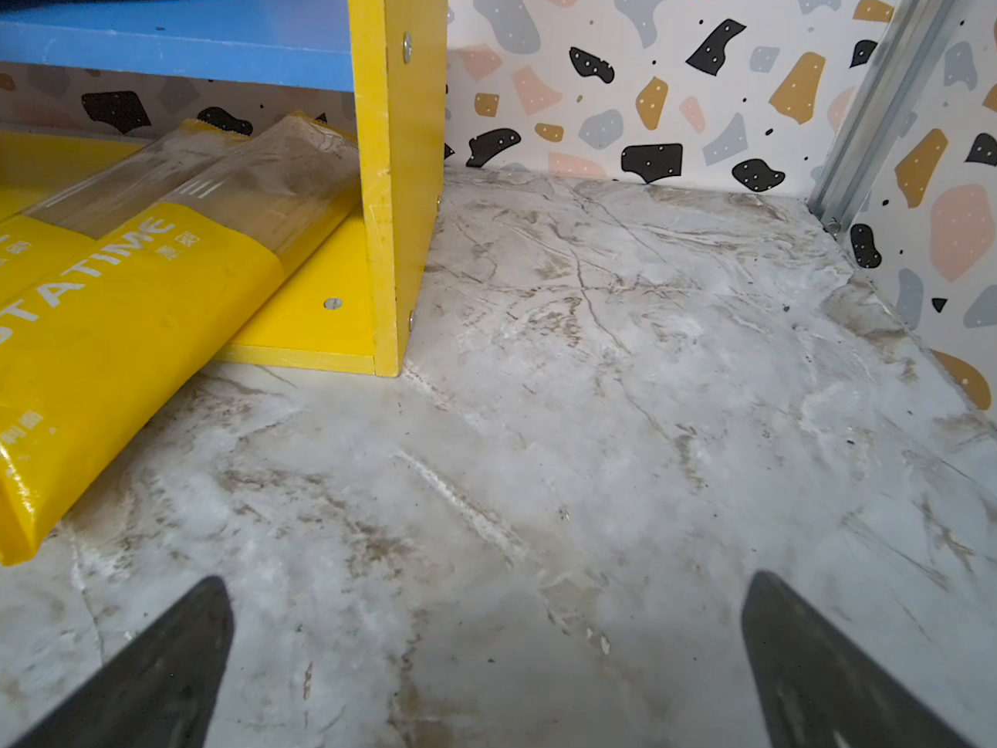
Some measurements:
the yellow spaghetti pack at (x=8, y=413) distance along gripper axis ... 8.1 centimetres
the yellow spaghetti pack at (x=8, y=413) lateral offset from jaws ... 16.0 centimetres to the left
